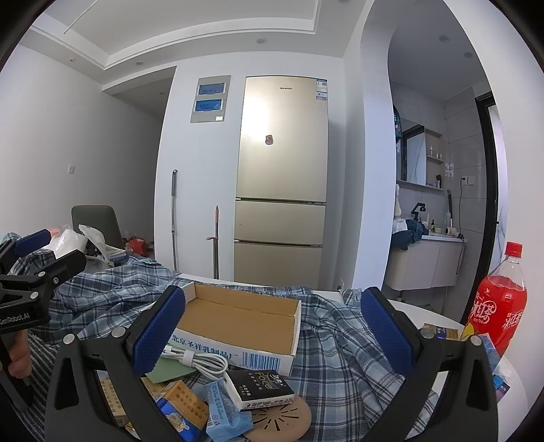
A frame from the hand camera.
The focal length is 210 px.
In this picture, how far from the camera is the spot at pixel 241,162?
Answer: Looks like 1.178 m.
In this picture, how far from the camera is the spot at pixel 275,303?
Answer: Looks like 0.409 m.
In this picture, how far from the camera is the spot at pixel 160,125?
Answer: Looks like 3.219 m.
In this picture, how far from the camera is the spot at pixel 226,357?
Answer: Looks like 0.241 m.
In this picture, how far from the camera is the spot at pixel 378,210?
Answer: Looks like 1.232 m.
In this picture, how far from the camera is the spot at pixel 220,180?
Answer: Looks like 1.710 m.
